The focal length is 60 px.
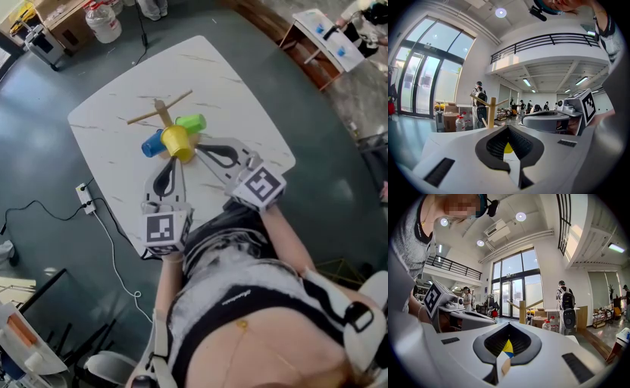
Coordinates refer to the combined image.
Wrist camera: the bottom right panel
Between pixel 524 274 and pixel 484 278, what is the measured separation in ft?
11.00

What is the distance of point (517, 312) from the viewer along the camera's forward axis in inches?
121.45

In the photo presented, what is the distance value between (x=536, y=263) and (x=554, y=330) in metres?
3.23

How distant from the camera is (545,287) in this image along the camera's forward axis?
2.32m

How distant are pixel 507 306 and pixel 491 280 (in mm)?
2449

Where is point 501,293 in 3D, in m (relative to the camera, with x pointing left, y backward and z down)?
(0.559, -3.785, 0.114)

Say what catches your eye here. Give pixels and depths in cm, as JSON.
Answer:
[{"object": "tree", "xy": [522, 312], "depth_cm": 18.7}]

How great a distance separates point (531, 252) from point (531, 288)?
7.673 feet

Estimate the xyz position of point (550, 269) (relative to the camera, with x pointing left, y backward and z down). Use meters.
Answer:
(-1.922, -2.236, -1.053)

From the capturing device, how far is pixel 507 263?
154.70 inches

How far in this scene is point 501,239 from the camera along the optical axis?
3.47 meters

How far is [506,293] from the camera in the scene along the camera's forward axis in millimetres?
3594

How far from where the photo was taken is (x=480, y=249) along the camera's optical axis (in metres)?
4.38

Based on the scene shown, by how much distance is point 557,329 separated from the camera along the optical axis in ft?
4.55

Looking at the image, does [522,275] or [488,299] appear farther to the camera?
[488,299]

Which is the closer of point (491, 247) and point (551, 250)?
point (551, 250)

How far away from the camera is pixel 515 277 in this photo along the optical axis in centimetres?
338.5

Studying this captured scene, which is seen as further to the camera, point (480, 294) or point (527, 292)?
point (480, 294)
